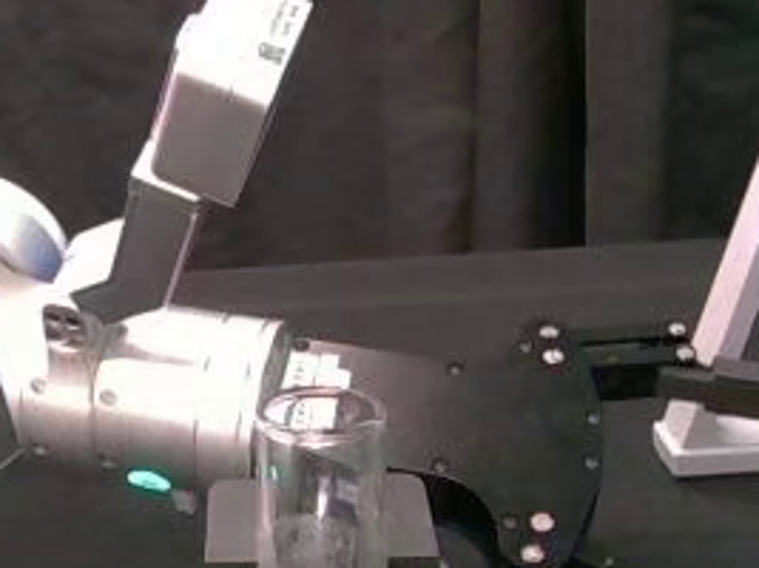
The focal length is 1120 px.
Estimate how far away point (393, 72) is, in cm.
111.0
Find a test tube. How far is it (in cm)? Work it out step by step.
Location: (316, 441)
Edge pixels: (260, 565), (385, 562)
Apparent span = sqrt((385 - 260)^2 + (565 - 562)^2) = 125 px
Physical span: about 1.6 cm
Distance = focal length * physical span / apparent span = 1120 * 1.6 / 125 = 14.3 cm
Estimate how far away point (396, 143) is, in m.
1.123
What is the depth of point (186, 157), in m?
0.267
